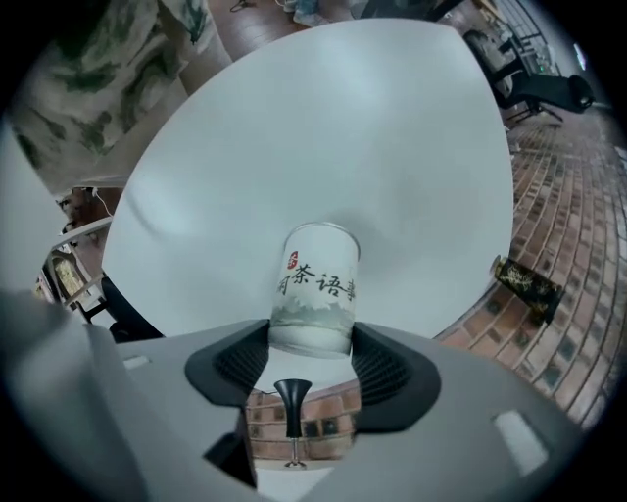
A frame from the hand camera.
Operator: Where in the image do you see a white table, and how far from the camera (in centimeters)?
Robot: (324,127), 10.8 centimeters
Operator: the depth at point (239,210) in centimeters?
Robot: 13.0
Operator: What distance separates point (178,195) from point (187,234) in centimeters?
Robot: 4.2
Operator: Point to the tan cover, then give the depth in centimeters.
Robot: tan cover not found
